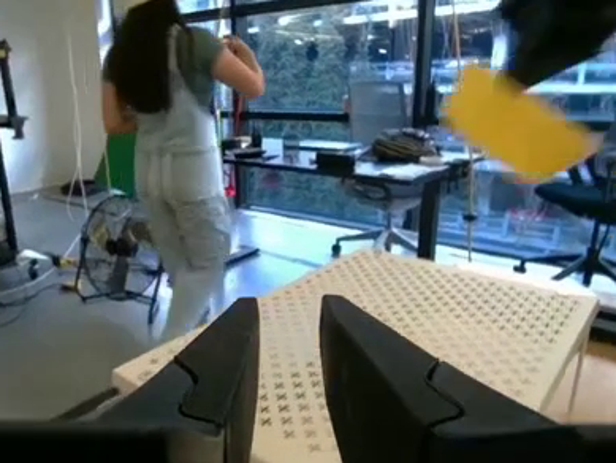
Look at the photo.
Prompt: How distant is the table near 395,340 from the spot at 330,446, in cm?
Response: Around 19.6 cm.

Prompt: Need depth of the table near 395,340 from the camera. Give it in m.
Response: Around 0.085 m.

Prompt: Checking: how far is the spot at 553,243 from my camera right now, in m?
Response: Around 3.330 m.

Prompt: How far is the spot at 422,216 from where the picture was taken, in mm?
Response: Around 2566 mm.

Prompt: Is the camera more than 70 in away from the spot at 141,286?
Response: Yes.

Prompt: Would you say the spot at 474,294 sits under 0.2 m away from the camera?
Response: No.

